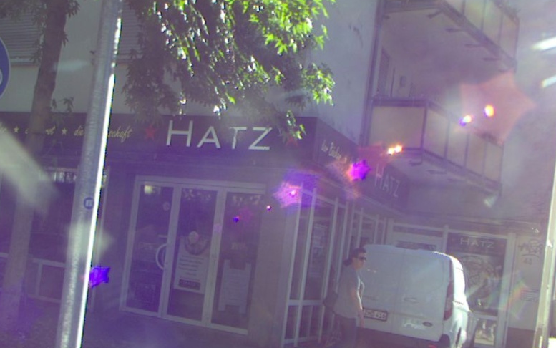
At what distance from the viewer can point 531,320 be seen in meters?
16.4

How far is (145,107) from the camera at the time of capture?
8132mm

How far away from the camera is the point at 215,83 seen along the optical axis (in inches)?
265

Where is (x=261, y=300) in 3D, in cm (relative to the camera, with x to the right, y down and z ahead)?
(-26, 187, 1080)

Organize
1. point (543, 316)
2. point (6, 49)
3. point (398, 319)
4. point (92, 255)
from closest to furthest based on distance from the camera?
point (92, 255) < point (6, 49) < point (398, 319) < point (543, 316)

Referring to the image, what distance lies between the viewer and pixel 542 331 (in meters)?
18.6

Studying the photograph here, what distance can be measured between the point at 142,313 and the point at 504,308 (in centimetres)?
818

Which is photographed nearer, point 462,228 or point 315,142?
point 315,142

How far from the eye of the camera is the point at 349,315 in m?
9.43

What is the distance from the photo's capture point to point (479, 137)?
15950 millimetres

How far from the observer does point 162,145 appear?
1140 cm

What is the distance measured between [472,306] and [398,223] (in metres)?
3.10

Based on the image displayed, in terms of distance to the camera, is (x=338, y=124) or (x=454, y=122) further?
(x=454, y=122)

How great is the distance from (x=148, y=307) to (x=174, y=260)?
2.67 meters

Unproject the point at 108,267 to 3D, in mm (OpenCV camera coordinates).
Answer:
(-2956, 1560, 11980)

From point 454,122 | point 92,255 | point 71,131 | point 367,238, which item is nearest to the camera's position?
point 92,255

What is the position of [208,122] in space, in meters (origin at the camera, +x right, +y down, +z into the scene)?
(-1.11, -0.77, 11.13)

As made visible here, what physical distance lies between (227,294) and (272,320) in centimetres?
139

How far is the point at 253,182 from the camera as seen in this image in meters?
11.3

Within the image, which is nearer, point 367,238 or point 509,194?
point 367,238

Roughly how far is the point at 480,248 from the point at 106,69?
12823mm

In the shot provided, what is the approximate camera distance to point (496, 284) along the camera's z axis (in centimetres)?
1594

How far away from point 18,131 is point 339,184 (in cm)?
591
